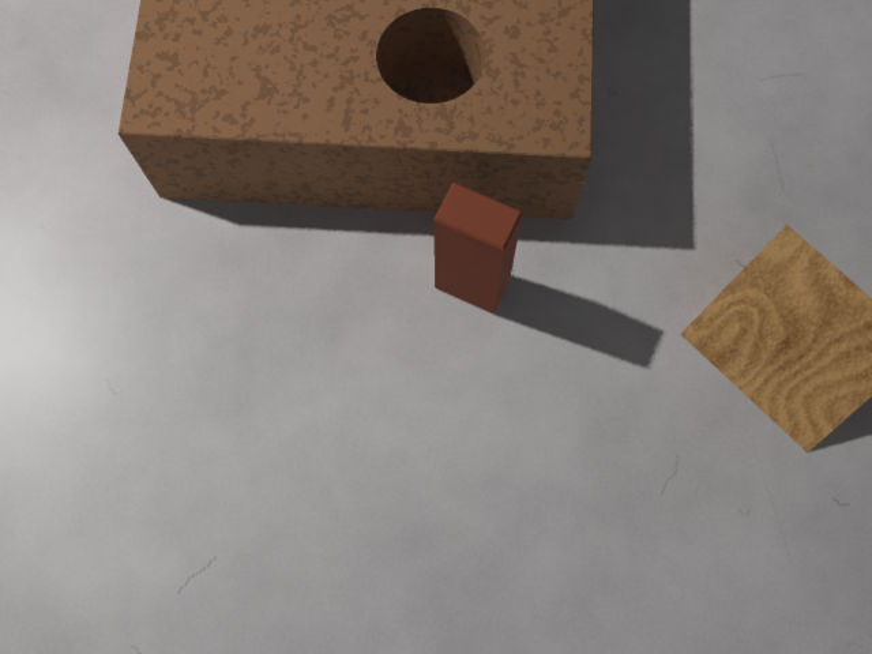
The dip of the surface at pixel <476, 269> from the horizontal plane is 90 deg.
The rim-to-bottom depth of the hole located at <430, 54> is 3.8 cm.
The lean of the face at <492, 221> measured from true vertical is 90 deg.
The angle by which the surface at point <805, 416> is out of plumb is 52 deg.
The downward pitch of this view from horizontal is 73 deg.
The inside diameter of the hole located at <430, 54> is 3.7 cm.
